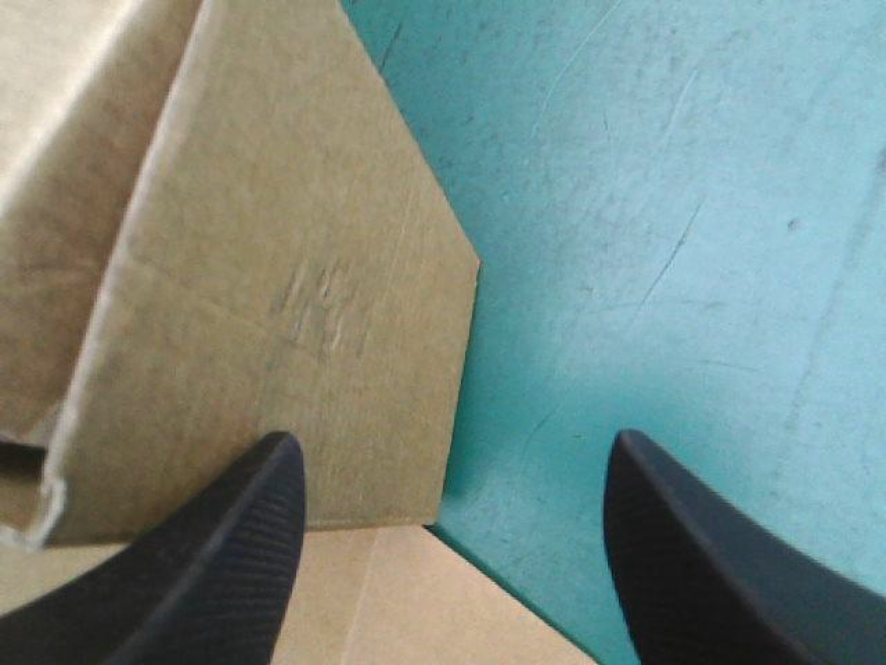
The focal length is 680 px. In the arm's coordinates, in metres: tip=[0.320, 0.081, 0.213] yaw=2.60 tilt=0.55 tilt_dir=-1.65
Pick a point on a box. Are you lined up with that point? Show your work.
Box: at (238, 259)
Where the gripper would land: (539, 435)
Offset right in the picture ≈ -0.030 m
Offset up in the picture ≈ 0.037 m
Picture right, in the arm's axes = (cos(yaw), sin(yaw)) = (cos(2.60), sin(2.60)) = (-0.857, 0.516)
Picture up, in the arm's axes = (-sin(yaw), cos(yaw)) = (-0.516, -0.857)
Move = offset right × picture right + offset up × picture up = -0.030 × (-0.857, 0.516) + 0.037 × (-0.516, -0.857) = (0.007, -0.047) m
Target = tip + move = (0.320, 0.081) + (0.007, -0.047) = (0.327, 0.034) m
Distance to move = √(0.007² + (-0.047)²) = 0.048 m
Lined up (within 0.02 m)? 0.048 ≥ 0.02, so no
